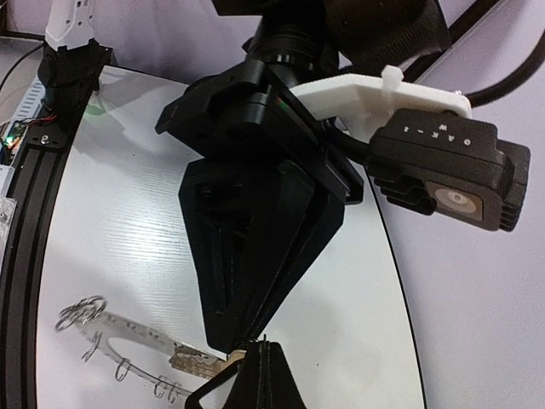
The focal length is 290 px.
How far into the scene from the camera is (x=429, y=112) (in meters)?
0.078

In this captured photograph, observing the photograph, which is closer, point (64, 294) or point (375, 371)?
point (64, 294)

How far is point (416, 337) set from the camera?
0.586 m

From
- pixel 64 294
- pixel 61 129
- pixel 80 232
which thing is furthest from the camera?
pixel 61 129

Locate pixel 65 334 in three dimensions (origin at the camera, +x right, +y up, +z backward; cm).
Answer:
(-24.0, -15.6, -27.2)

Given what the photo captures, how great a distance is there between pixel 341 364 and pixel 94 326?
394mm

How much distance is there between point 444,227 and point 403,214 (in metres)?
0.130

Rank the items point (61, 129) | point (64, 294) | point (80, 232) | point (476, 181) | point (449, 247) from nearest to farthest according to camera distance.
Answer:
point (476, 181)
point (64, 294)
point (80, 232)
point (61, 129)
point (449, 247)

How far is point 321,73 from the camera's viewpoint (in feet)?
0.450

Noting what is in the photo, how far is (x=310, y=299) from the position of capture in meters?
0.480

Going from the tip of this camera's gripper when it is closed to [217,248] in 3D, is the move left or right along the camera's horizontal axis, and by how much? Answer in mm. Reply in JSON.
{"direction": "left", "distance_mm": 22}

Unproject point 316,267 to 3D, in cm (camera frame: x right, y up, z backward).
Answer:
(9.4, -11.5, -52.2)

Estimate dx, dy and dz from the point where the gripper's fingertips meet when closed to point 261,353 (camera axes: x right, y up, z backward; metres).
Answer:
(-0.001, 0.006, 0.011)

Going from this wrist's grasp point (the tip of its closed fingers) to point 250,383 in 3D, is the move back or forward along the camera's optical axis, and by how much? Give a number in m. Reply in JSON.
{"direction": "back", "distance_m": 0.026}

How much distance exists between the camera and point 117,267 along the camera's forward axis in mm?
348

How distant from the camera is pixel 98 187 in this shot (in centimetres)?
38.6

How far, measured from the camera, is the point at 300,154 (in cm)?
10.5

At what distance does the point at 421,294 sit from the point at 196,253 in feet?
2.149

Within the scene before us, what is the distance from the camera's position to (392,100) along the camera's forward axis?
89mm

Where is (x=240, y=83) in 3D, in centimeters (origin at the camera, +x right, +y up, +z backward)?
(-0.8, 4.2, -9.4)

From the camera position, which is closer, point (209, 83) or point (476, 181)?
point (476, 181)

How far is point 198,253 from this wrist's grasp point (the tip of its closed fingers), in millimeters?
55

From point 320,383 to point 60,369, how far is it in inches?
14.92

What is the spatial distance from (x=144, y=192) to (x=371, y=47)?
0.385 meters

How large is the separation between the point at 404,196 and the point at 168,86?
588 millimetres

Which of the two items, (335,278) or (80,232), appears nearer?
(80,232)

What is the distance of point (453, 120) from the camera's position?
0.233ft
